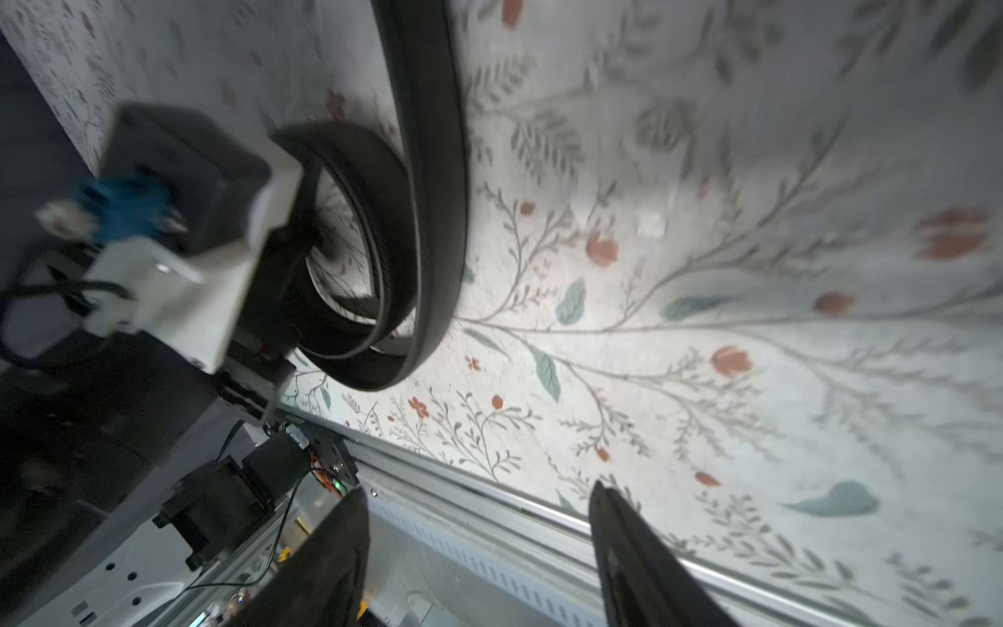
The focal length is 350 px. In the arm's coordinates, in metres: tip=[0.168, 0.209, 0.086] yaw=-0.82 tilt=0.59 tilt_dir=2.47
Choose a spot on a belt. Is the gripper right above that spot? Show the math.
Belt: pixel (426, 216)
Going straight down, the gripper lands at: (593, 344)
Error right in the image ≈ -0.064 m
Error up in the image ≈ 0.049 m
Image right, in the arm's axes = (cos(yaw), sin(yaw)) = (cos(-0.82), sin(-0.82)) = (0.682, -0.731)
Image up, in the arm's axes = (-sin(yaw), cos(yaw)) = (0.731, 0.682)
Move = error right × image right + error up × image up = -0.064 × (0.682, -0.731) + 0.049 × (0.731, 0.682) = (-0.008, 0.080) m
Goal = tip + move = (0.168, 0.209) + (-0.008, 0.080) = (0.160, 0.289) m
Length of the move = √((-0.008)² + 0.080²) = 0.080 m
Lined up (within 0.02 m)? 0.080 ≥ 0.02, so no
